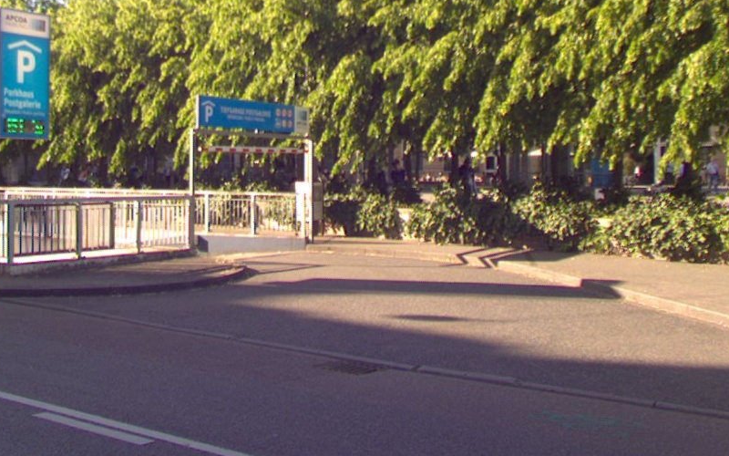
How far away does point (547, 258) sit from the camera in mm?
16065

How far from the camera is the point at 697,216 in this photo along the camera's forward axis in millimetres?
15054

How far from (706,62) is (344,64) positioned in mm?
7199

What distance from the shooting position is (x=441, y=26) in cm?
1842

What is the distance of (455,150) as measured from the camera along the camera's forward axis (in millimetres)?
18792

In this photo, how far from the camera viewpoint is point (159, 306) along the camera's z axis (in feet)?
36.2

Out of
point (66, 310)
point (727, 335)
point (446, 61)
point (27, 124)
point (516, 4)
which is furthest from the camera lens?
point (446, 61)

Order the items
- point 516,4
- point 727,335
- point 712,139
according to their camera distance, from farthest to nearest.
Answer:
point 516,4 → point 712,139 → point 727,335

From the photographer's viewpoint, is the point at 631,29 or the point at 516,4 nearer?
the point at 631,29

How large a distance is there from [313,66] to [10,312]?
35.8 feet

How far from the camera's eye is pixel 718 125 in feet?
48.6

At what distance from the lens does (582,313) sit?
1103 cm

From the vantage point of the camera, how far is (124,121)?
27.0 m

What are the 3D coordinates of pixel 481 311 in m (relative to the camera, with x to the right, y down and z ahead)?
(1.30, 0.92, 10.93)

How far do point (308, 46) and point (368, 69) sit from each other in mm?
1674

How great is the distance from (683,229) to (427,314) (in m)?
6.18

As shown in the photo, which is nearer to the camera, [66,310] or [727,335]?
[727,335]

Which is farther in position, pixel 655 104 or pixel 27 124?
pixel 655 104

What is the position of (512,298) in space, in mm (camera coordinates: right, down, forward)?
(1802, 839, 11944)

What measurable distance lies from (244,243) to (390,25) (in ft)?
18.8

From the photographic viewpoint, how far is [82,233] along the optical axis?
1395 cm

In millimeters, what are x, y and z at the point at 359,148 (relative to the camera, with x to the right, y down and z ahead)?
(-144, -1706, 20047)

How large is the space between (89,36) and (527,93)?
1565 cm
